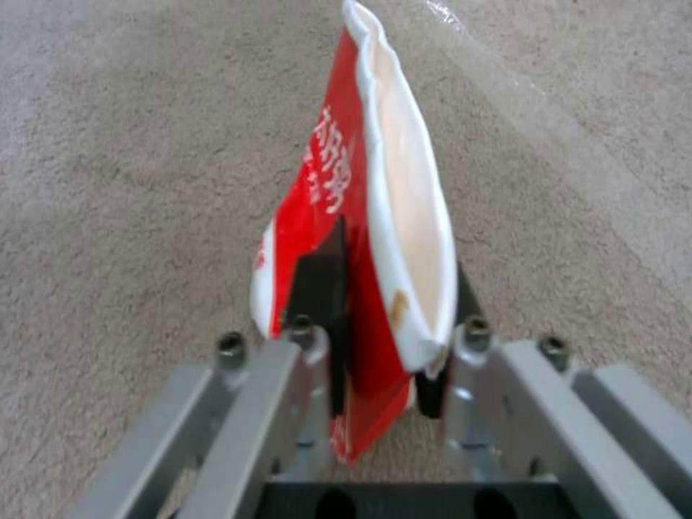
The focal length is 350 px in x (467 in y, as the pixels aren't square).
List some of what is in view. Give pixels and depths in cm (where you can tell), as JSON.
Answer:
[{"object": "red-and-white snack packet", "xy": [360, 216]}, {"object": "floor", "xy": [122, 180], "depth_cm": 21.0}]

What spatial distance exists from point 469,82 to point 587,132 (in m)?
0.079

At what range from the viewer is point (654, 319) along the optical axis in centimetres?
18.4

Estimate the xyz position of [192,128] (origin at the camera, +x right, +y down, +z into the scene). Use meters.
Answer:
(-0.102, -0.066, 0.232)

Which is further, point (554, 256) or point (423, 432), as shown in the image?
point (554, 256)

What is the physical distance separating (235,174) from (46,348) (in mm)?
112

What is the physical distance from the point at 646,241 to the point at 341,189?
0.184 meters

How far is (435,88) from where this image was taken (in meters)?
0.252

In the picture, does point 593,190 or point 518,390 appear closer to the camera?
point 518,390

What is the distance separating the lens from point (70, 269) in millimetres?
181

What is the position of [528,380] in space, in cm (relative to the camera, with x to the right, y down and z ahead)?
(3.4, 1.7, 6.6)

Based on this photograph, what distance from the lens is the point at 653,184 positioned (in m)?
0.211

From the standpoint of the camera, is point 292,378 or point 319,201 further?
point 319,201

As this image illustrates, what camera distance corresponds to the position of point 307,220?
0.465 feet

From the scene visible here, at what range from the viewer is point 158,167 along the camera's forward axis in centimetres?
21.6

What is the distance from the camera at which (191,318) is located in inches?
6.73

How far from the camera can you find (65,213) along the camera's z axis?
0.645 feet

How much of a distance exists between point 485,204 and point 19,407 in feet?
0.776
